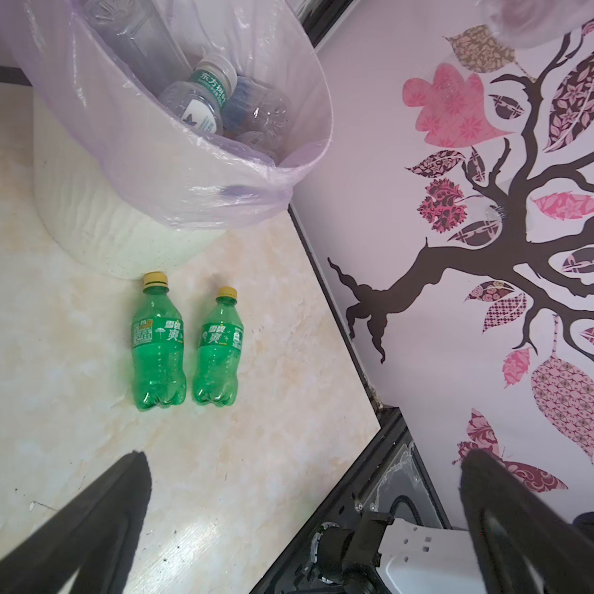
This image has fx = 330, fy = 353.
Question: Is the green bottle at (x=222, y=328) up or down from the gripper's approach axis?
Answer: down

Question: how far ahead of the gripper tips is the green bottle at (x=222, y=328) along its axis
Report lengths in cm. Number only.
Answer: 32.6

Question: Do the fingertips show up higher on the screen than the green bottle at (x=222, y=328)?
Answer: no

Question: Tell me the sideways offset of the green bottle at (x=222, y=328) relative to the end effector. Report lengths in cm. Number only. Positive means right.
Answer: -10.6

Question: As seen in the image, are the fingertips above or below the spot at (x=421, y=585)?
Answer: above

